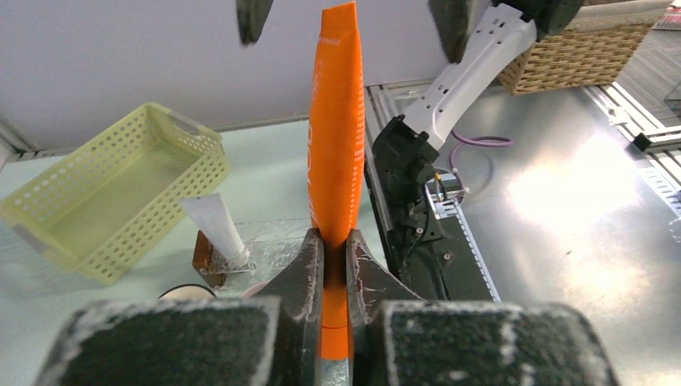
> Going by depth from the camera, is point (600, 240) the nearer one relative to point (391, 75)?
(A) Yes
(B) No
(A)
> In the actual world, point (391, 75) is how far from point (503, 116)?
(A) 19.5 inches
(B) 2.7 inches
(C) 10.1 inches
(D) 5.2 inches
(C)
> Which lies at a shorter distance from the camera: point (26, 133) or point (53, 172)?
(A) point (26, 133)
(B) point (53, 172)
(B)
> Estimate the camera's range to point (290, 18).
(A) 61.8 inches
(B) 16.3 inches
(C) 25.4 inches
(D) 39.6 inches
(C)
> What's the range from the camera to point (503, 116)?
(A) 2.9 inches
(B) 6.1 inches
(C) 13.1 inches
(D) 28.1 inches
(D)
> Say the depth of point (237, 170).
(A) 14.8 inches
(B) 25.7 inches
(B)
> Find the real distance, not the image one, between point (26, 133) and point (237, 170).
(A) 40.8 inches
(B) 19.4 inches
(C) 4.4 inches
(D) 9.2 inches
(B)
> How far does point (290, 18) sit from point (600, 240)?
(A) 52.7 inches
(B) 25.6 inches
(B)
